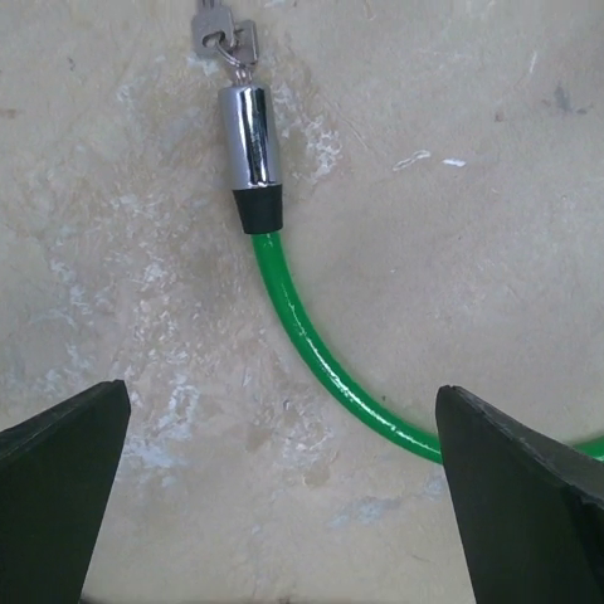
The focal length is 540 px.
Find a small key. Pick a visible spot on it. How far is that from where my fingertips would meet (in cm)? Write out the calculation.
Where the fingertips would meet: pixel (280, 395), depth ~ 14.8 cm
Small key: pixel (217, 25), depth ~ 21.8 cm
Ahead = object depth - fingertip depth = 21.8 - 14.8 = 7.0 cm
Right of the fingertips ~ -3.0 cm
Down from the fingertips ~ -13.8 cm
Total distance = sqrt(ahead**2 + right**2 + down**2) = sqrt(7.0**2 + (-3.0)**2 + (-13.8)**2) = 15.8 cm
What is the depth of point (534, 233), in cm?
24.8
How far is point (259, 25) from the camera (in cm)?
21.9
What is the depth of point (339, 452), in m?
0.273
